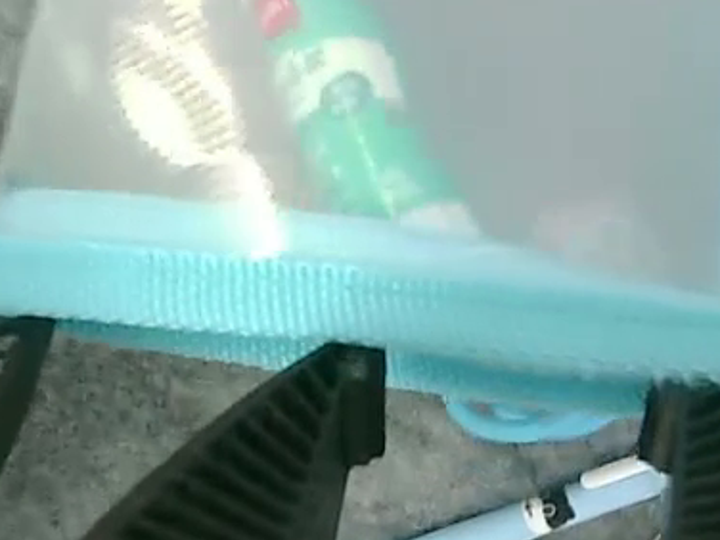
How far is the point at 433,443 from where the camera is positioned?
24.9cm

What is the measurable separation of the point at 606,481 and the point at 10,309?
0.167m

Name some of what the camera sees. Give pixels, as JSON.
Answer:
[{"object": "green-and-white glue stick", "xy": [322, 77]}]

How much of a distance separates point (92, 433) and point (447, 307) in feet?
0.555

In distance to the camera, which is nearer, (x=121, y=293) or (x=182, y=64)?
(x=121, y=293)

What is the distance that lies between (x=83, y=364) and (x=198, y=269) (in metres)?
0.136

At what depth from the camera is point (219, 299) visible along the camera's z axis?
127 millimetres

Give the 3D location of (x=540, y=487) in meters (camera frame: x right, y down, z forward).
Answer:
(0.052, 0.063, 0.250)

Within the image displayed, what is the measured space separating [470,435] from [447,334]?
5.37 inches

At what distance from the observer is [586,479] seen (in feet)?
0.793

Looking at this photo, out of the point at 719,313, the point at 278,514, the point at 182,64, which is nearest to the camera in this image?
the point at 278,514

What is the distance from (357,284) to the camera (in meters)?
0.121

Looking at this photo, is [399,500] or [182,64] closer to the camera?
[182,64]

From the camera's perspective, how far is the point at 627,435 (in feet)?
0.797

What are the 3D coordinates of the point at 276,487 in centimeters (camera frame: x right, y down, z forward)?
(-0.9, 2.4, 9.9)

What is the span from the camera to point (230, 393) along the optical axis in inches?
9.86

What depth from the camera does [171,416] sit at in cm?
25.4

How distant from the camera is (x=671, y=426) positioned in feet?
0.355
